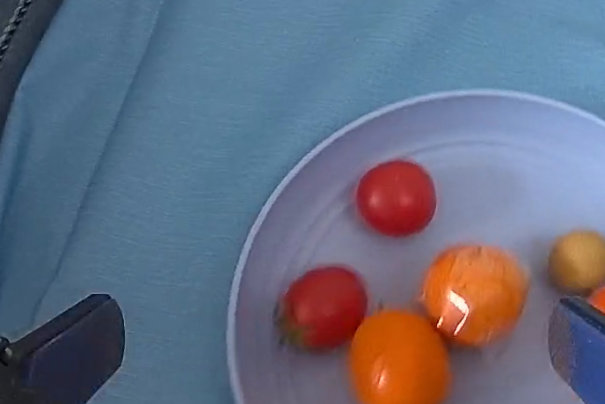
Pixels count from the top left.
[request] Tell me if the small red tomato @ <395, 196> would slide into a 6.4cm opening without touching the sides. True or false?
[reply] True.
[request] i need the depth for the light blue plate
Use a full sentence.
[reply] In this image, the depth of the light blue plate is roughly 27.2cm.
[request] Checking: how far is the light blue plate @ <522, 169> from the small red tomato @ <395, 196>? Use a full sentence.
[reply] The real-world distance between the light blue plate @ <522, 169> and the small red tomato @ <395, 196> is approximately 6.1cm.
